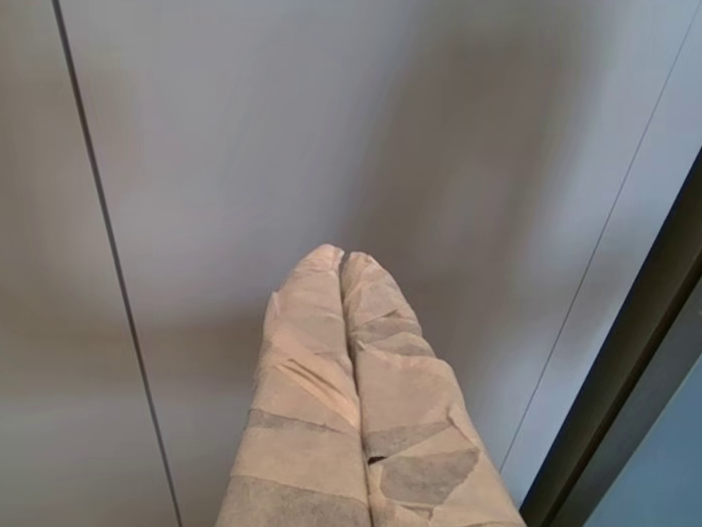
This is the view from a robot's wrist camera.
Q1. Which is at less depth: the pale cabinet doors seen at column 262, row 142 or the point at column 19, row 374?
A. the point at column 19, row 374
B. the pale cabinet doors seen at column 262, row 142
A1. B.

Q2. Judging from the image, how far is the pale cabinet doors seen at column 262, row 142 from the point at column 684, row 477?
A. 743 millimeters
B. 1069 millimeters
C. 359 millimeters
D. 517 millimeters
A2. A.

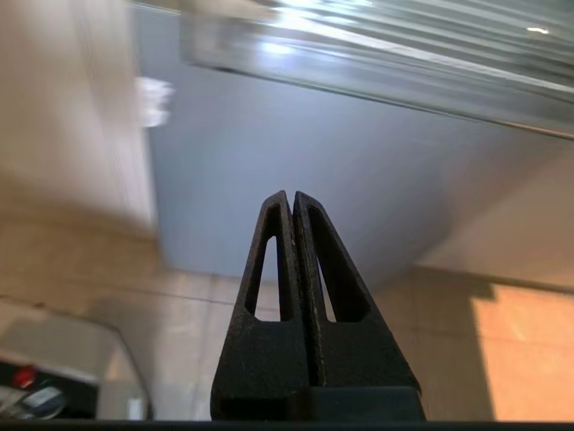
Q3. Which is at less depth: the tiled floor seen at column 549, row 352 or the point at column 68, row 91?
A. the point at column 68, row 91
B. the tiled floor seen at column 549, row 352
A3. A.

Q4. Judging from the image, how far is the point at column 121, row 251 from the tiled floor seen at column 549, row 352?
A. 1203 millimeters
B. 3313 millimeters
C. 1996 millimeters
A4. A.

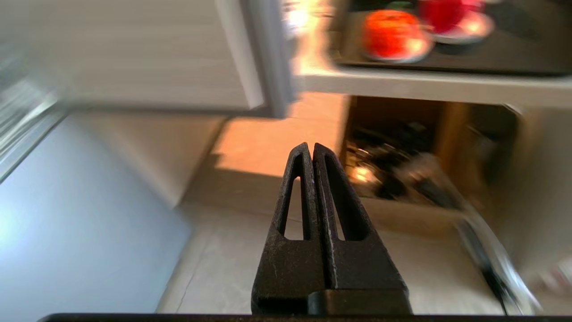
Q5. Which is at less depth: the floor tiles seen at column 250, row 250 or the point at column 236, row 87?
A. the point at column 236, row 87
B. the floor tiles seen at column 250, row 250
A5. A.

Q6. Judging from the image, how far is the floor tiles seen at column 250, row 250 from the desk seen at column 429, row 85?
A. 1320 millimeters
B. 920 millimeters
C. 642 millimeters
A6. B.

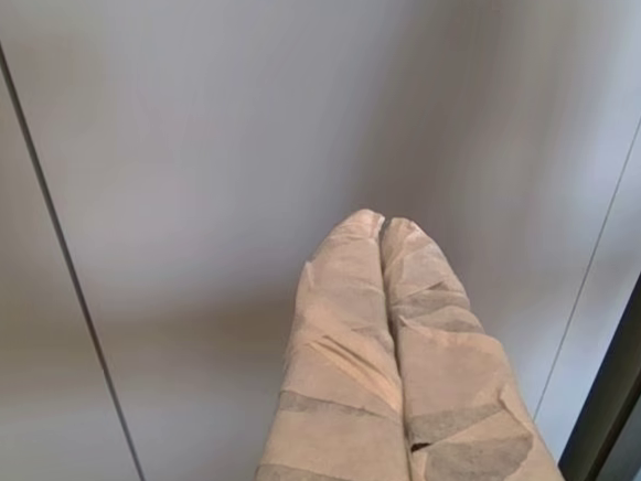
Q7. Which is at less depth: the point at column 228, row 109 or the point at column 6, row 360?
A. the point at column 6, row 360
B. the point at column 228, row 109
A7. B.

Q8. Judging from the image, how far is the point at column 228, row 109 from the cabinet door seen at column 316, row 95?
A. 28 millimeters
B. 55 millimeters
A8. B.

